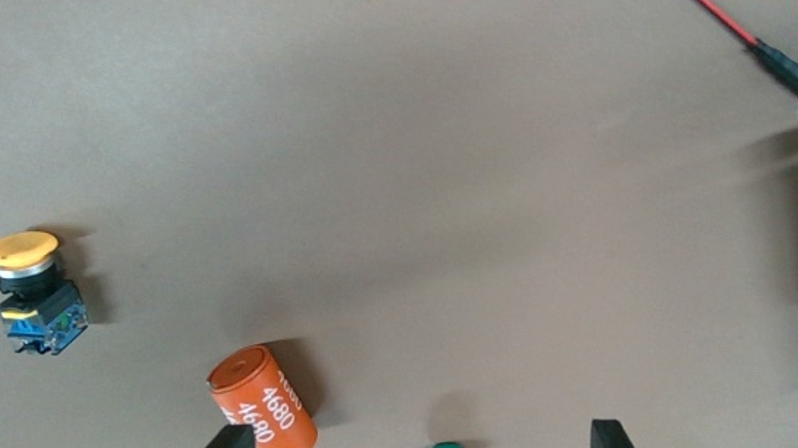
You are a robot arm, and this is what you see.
**To put the orange cylinder at the yellow button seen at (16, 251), which way in the frame must it move? Select up or down.
(A) down (B) up**
B

**On the image's horizontal axis, does the orange cylinder fall left or right of the yellow button?
(A) right (B) left**
A

